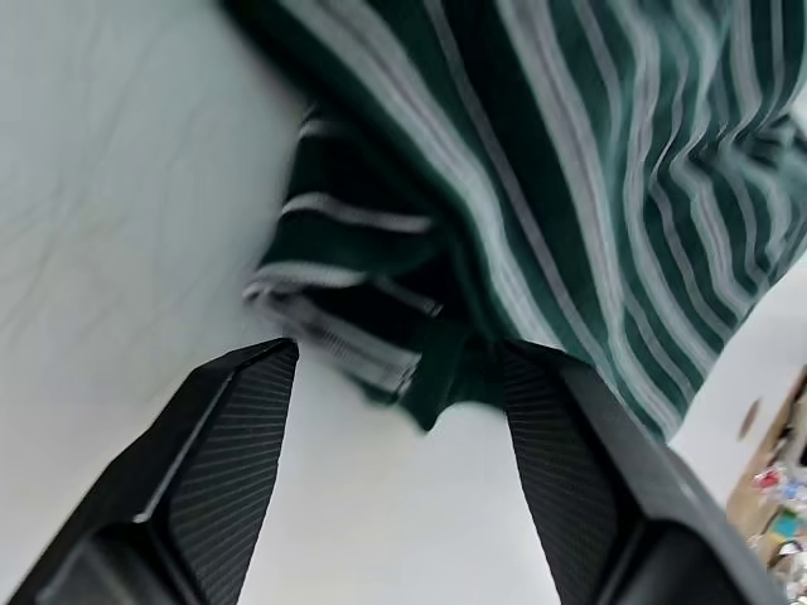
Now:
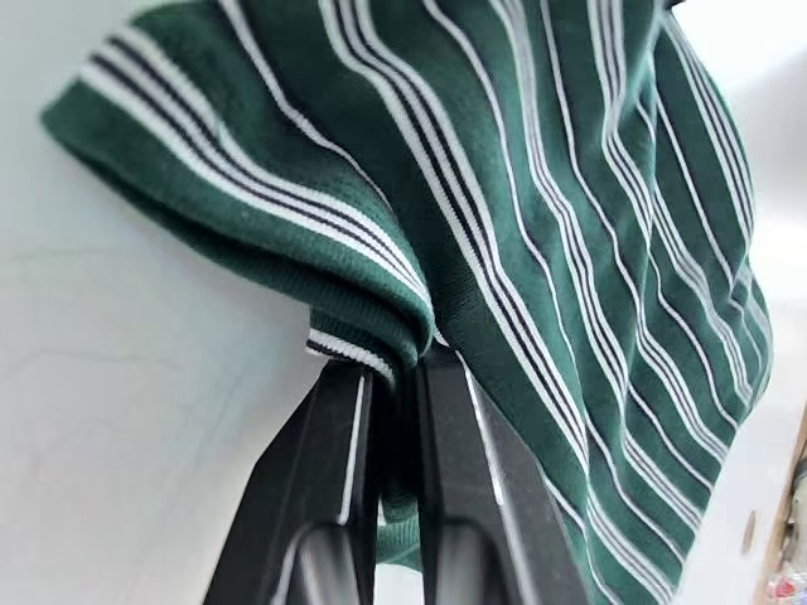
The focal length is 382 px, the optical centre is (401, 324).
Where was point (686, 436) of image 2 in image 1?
[710, 292]
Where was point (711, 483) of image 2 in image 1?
[726, 338]
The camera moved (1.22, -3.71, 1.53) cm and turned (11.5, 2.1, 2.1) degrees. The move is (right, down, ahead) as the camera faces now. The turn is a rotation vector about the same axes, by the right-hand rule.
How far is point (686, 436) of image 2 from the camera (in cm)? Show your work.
In image 1: (710, 292)
Lens distortion: small
Without the rotation = (710, 292) rotated by (-11.5, -2.1, -2.1) degrees = (688, 358)
Shift in y = 358 − 436 = -78 px
Pixels from centre = 358 − 324 = 34 px
Depth = (focal length × move down − pixels from centre × move ahead) ÷ shift = (382 × (-3.71) − 34 × 1.53) ÷ (-78) = (-1417.22 − 52.02) ÷ (-78) = -1469.24 ÷ (-78) = 18.8 cm
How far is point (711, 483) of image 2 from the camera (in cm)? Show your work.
In image 1: (726, 338)
Lens distortion: small
Without the rotation = (726, 338) rotated by (-11.5, -2.1, -2.1) degrees = (712, 403)
Shift in y = 403 − 483 = -80 px
Pixels from centre = 403 − 324 = 79 px
Depth = (focal length × move down − pixels from centre × move ahead) ÷ shift = (382 × (-3.71) − 79 × 1.53) ÷ (-80) = (-1417.22 − 120.87) ÷ (-80) = -1538.09 ÷ (-80) = 19.2 cm
